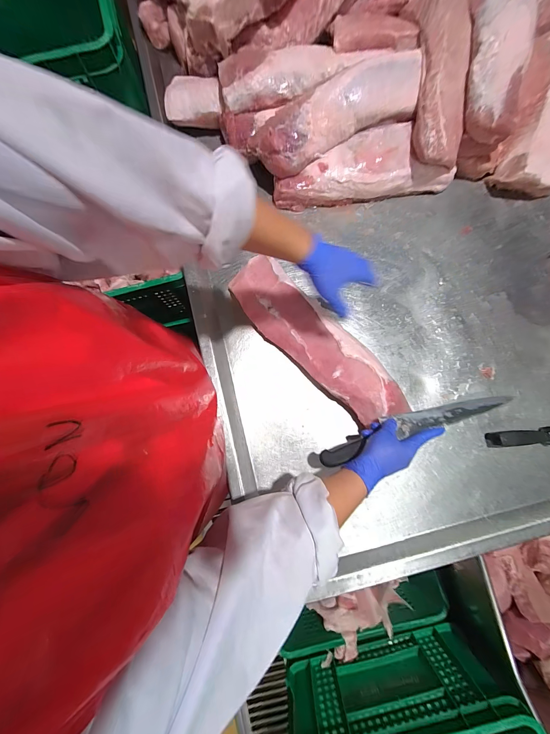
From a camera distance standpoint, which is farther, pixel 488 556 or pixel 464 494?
pixel 488 556

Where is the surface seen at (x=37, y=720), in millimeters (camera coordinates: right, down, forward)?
(-112, 166, 130)

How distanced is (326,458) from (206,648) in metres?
0.301

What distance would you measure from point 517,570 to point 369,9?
1.735 meters

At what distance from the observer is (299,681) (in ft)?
2.497

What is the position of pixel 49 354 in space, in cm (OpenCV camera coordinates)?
(-15.7, -0.9, 19.3)

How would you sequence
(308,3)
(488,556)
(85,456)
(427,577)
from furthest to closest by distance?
(488,556) > (427,577) > (308,3) > (85,456)

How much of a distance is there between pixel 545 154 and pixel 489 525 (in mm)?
876

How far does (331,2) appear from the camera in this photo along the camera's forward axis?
26.27 inches

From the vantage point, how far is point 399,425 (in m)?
0.505

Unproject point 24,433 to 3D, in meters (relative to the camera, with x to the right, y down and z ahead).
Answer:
(-0.152, 0.040, 0.167)

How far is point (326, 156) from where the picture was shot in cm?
64.1

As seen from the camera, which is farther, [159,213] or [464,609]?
[464,609]

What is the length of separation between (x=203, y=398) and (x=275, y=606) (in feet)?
0.831

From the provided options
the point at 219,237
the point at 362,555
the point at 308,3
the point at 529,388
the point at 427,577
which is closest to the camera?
the point at 219,237

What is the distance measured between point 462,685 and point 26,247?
1.134 meters

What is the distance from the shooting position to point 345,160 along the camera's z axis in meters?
0.640

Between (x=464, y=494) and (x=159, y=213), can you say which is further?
(x=464, y=494)

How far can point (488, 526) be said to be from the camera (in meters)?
0.521

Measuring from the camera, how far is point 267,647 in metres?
0.284

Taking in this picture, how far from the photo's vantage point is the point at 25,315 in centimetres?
17.9

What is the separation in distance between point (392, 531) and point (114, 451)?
0.532 metres

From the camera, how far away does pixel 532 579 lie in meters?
0.935
